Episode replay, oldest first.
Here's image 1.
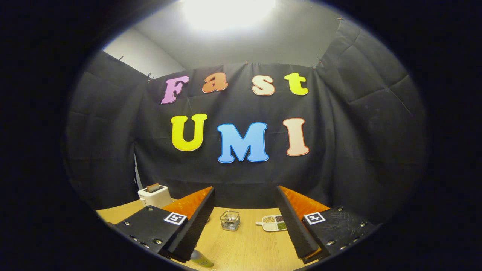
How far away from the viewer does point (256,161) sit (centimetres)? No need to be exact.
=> 77
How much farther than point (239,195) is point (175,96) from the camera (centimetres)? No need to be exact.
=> 17
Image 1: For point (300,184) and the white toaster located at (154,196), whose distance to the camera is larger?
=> point (300,184)
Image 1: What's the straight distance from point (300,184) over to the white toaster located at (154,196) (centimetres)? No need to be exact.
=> 89
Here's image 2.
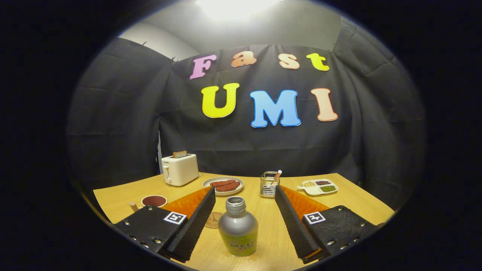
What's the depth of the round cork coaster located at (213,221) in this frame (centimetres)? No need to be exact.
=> 26
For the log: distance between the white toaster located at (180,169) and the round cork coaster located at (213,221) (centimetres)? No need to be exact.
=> 36
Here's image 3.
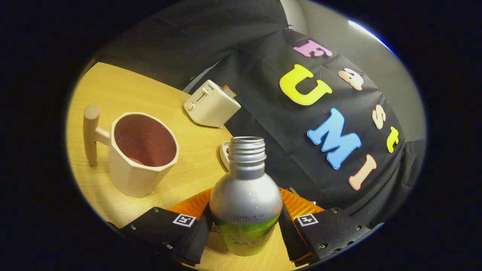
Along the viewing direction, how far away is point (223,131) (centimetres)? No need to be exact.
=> 54
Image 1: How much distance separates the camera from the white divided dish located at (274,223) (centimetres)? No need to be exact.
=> 45
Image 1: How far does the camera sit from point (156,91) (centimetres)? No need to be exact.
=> 95
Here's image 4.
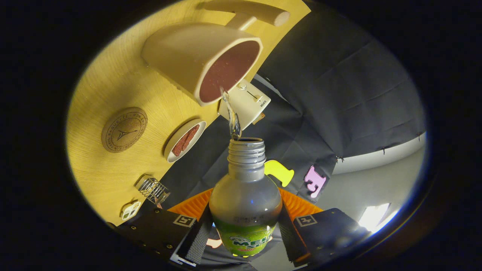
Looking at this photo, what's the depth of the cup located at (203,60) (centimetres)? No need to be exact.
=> 5
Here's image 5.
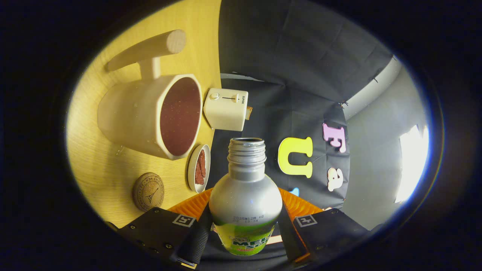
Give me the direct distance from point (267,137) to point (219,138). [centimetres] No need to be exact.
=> 31
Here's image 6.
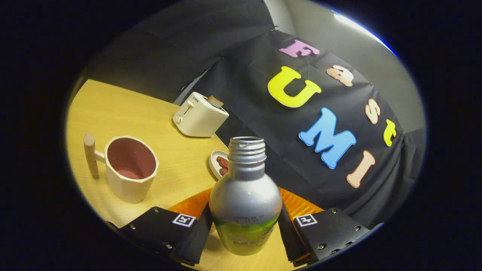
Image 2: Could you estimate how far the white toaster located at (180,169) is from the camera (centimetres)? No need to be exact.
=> 52
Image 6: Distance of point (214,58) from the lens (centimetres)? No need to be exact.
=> 78
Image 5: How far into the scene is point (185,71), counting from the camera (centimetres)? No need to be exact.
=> 24
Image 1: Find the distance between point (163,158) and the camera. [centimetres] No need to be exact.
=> 83
